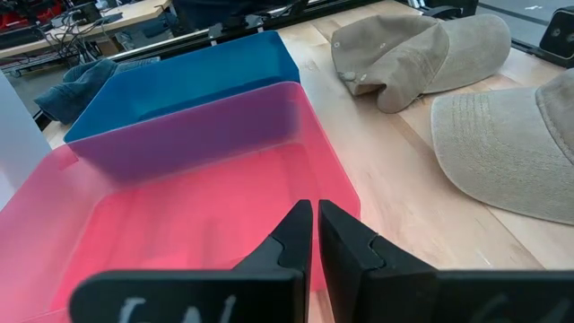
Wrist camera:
How much is the distance from the surface at x=406, y=70 to the surface at x=38, y=36 (m)?

About 2.377 m.

Tell me how far it is between the surface at x=302, y=147 and the surface at x=355, y=239. Use m.

About 0.247 m.

how far behind the surface at x=355, y=239, depth-wise, is the surface at x=8, y=187 (m)?

About 0.218 m.

how far away is the surface at x=406, y=70 from the camera in this shot
Use m.

About 0.314 m.

Distance to the surface at x=38, y=36 exceeds distance to the surface at x=370, y=97 by how much (m)?

About 1.440 m.

How far away from the viewer does the surface at x=302, y=147 sit (m)?

About 0.317 m.

